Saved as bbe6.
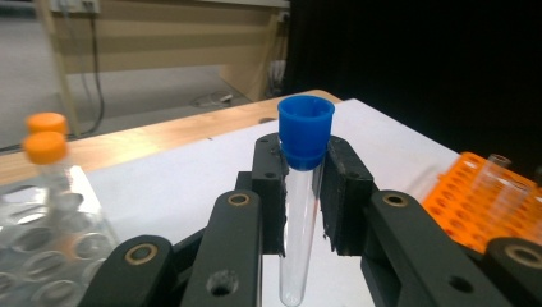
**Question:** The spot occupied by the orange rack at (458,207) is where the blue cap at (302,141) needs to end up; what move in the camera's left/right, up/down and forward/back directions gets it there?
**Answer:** 205 millimeters right / 66 millimeters down / 226 millimeters forward

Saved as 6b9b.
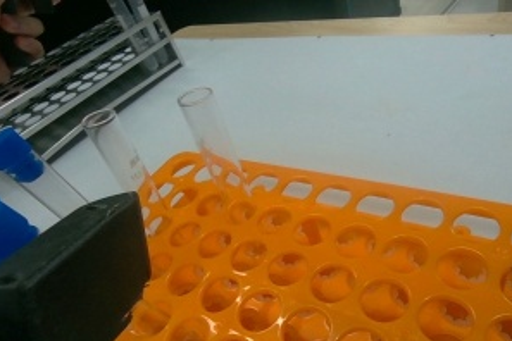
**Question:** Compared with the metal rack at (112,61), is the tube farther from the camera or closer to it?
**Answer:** Closer

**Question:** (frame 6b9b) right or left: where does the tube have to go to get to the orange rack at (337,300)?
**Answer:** Right

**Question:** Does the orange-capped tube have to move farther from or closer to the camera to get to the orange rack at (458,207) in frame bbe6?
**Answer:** Farther

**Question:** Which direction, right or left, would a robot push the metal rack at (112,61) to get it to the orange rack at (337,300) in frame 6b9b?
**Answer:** Right

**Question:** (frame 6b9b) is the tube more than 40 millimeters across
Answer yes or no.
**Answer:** No

